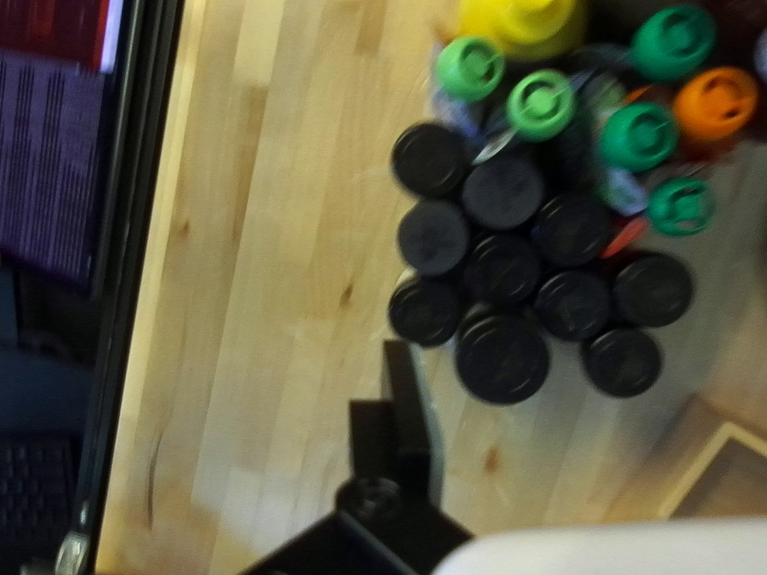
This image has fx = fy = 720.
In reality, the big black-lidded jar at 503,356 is 5.5 centimetres wide.
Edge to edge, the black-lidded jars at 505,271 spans 4.4 centimetres.
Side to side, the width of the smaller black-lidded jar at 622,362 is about 4.4 centimetres.
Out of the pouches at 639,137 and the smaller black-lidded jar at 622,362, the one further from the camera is the smaller black-lidded jar.
